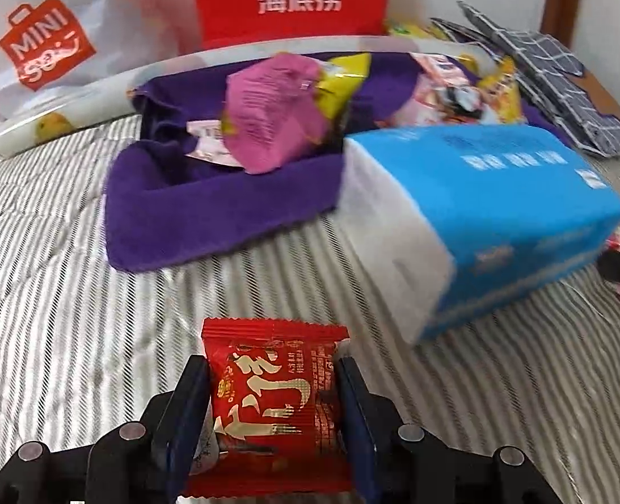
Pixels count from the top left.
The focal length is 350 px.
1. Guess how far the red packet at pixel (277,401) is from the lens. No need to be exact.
9 centimeters
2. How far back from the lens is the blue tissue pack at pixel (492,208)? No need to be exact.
12 centimeters
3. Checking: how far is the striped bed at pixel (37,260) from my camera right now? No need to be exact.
18 centimeters
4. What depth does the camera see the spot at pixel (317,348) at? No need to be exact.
11 centimeters
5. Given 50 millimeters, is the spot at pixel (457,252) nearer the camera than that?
no
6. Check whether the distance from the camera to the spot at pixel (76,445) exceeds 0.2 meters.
no
